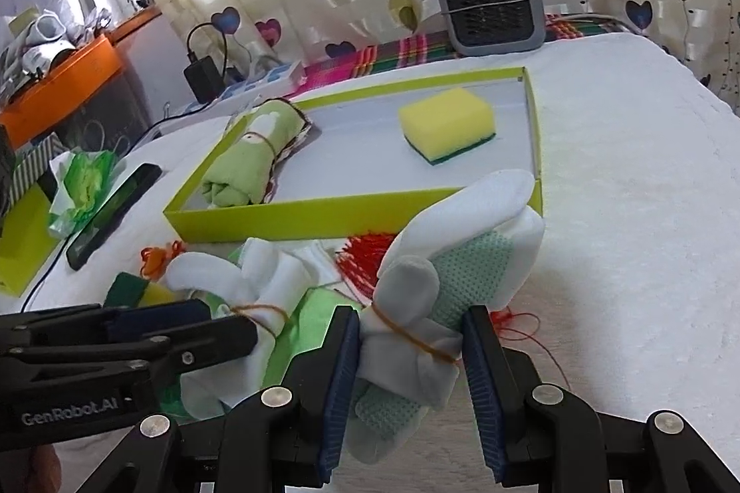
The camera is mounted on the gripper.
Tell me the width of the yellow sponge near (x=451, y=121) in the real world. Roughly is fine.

~6 cm

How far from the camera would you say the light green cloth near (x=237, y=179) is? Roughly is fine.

~29 cm

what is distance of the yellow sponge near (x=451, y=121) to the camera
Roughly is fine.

~27 cm

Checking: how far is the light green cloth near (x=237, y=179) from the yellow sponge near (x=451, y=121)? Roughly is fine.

~16 cm

